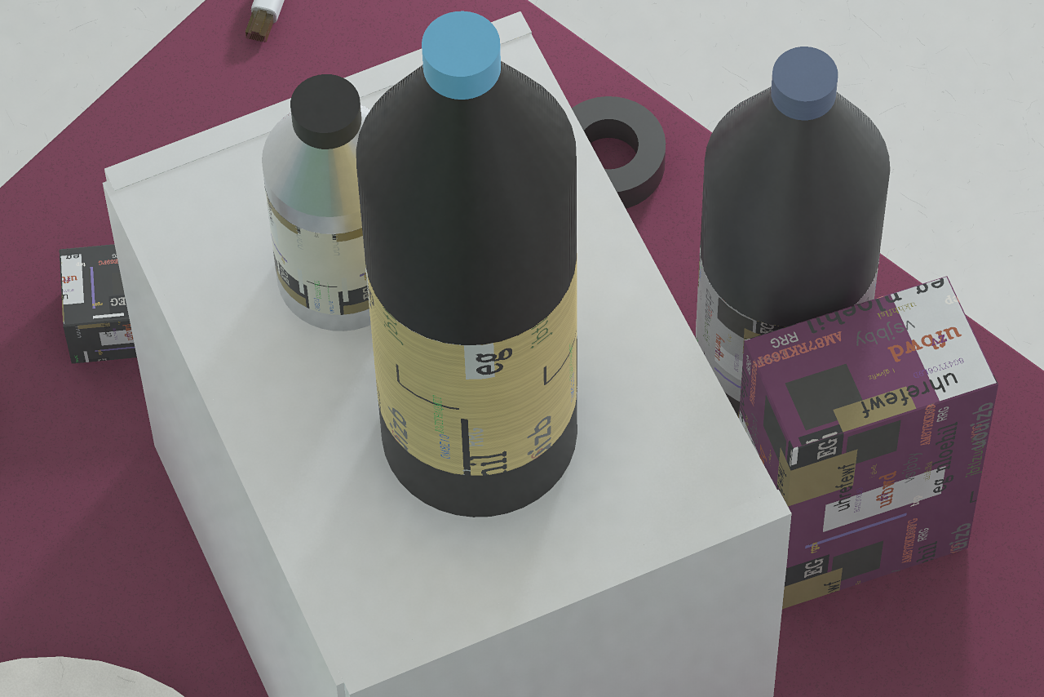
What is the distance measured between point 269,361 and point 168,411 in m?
0.16

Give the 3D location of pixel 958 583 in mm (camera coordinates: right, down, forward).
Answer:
(223, 120, 2048)

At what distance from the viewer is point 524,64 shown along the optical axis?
1896 millimetres

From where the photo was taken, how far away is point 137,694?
200.2 centimetres

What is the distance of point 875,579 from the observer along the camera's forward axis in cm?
205.0

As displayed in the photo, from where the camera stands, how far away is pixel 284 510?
178.1 cm

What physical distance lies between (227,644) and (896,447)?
36.2 cm

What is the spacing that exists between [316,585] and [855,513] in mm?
332

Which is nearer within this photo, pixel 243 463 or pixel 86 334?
pixel 243 463

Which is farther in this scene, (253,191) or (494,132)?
(253,191)

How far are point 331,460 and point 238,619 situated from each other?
249 millimetres

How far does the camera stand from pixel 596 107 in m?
2.17

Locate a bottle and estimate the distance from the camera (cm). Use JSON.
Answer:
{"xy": [471, 274], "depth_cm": 159.3}

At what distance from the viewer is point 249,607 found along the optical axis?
6.396 ft

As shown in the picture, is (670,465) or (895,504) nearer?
(670,465)

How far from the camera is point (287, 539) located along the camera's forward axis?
177.4 cm

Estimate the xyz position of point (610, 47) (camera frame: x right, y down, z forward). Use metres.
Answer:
(0.073, -0.249, 3.327)

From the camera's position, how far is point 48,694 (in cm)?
200.7
